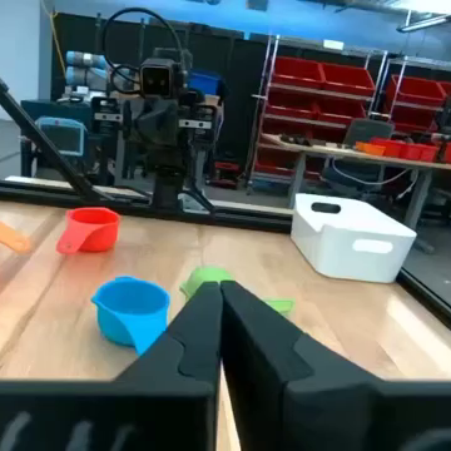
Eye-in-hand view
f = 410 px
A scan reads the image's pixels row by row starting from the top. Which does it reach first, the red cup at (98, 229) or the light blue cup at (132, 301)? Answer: the red cup
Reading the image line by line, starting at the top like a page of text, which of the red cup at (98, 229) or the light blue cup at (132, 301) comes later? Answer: the light blue cup
